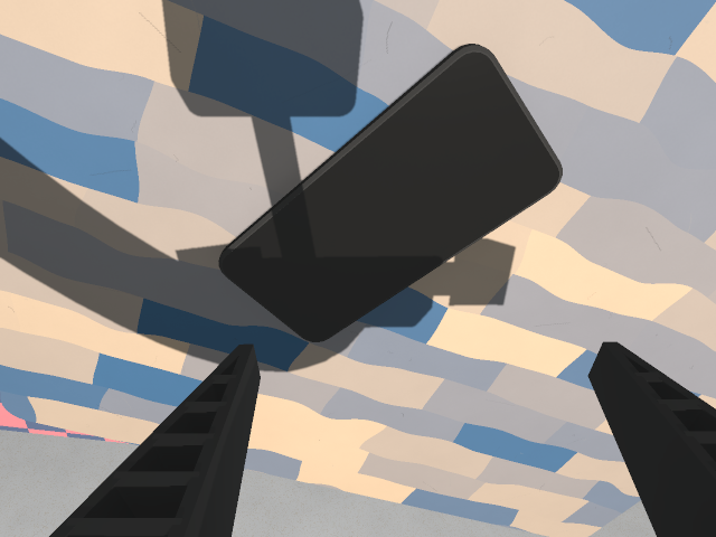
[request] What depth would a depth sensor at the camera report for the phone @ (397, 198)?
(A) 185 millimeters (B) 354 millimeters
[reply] A
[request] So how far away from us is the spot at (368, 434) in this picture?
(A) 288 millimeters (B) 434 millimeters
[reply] A
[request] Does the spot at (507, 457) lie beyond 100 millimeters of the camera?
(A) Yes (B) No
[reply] A
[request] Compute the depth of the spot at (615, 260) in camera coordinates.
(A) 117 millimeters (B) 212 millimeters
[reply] B
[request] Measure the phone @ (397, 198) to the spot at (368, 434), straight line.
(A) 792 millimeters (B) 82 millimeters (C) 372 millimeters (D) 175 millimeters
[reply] D
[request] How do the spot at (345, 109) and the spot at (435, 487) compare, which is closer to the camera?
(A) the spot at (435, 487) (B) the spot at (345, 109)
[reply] B
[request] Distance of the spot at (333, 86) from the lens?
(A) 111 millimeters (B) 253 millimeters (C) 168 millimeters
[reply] C
